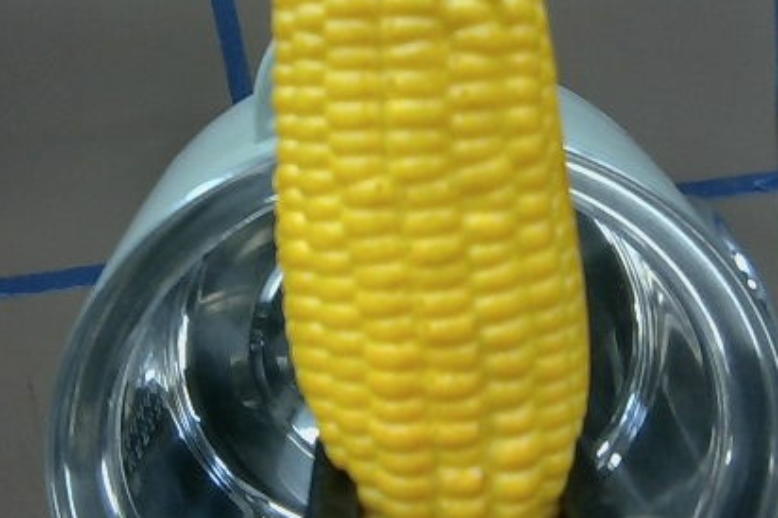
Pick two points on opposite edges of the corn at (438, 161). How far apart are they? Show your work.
True span ≈ 4.2 cm
Edges: (276, 180), (560, 148)
Span in the image = √((560 - 276)² + (180 - 148)²) = 286 px
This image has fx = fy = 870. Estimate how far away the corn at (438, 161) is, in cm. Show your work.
Depth = focal length · true span / span in the image = 870 · 4.2 / 286 = 12.8 cm
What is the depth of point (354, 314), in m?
0.13
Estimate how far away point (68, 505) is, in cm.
28.2
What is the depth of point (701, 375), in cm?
29.9
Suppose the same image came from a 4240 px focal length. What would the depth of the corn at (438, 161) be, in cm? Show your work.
Depth = focal length · true span / span in the image = 4240 · 4.2 / 286 = 62.3 cm
